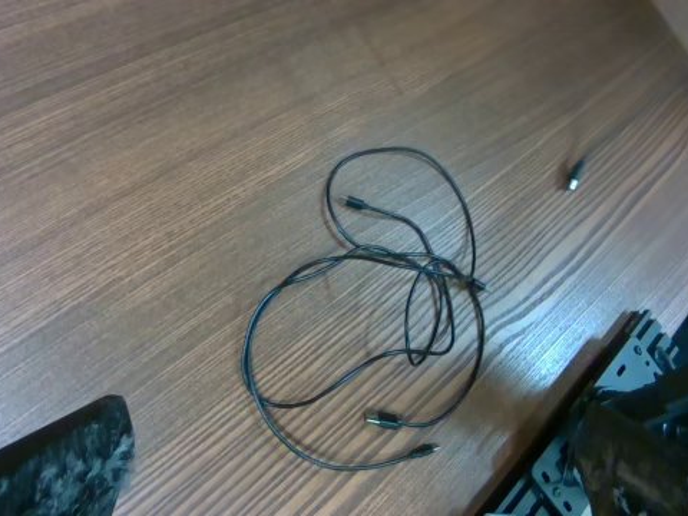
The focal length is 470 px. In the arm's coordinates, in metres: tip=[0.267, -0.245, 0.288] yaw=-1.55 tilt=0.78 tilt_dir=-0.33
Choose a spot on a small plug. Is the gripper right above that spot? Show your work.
Small plug: pixel (386, 420)
Going straight down, the gripper lands at: (237, 392)
Gap right in the picture ≈ 0.129 m
Gap up in the picture ≈ -0.024 m
Picture right, in the arm's axes = (cos(yaw), sin(yaw)) = (cos(-1.55), sin(-1.55)) = (0.021, -1.000)
Picture up, in the arm's axes = (-sin(yaw), cos(yaw)) = (1.000, 0.021)
Move = gap right × picture right + gap up × picture up = 0.129 × (0.021, -1.000) + (-0.024) × (1.000, 0.021) = (-0.021, -0.130) m
New position = tip + move = (0.267, -0.245) + (-0.021, -0.130) = (0.246, -0.375) m
Distance to move = √((-0.021)² + (-0.130)²) = 0.132 m
Lined up (within 0.02 m)? 0.132 ≥ 0.02, so no
